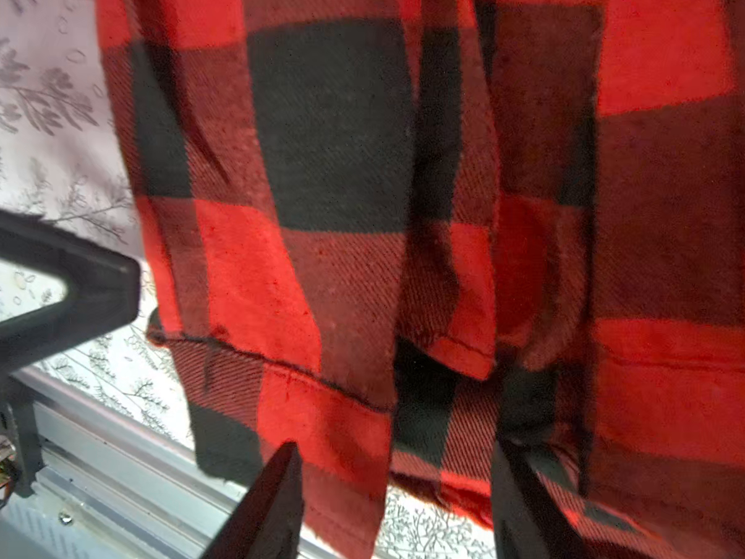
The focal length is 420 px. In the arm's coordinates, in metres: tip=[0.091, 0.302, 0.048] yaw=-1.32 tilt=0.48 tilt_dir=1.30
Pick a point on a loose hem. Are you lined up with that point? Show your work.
Loose hem: pixel (472, 354)
Where the gripper would land: (394, 467)
Gap right in the picture: about 0.013 m
Gap up in the picture: about 0.022 m
Picture right, in the arm's axes = (cos(yaw), sin(yaw)) = (cos(-1.32), sin(-1.32)) = (0.248, -0.969)
Picture up, in the arm's axes = (-sin(yaw), cos(yaw)) = (0.969, 0.248)
Move = gap right * picture right + gap up * picture up = 0.013 * (0.248, -0.969) + 0.022 * (0.969, 0.248) = (0.025, -0.007) m
New position = tip + move = (0.091, 0.302) + (0.025, -0.007) = (0.116, 0.295) m
Distance to move = sqrt(0.025^2 + (-0.007)^2) = 0.026 m
Lined up (within 0.02 m)? 0.026 >= 0.02, so no
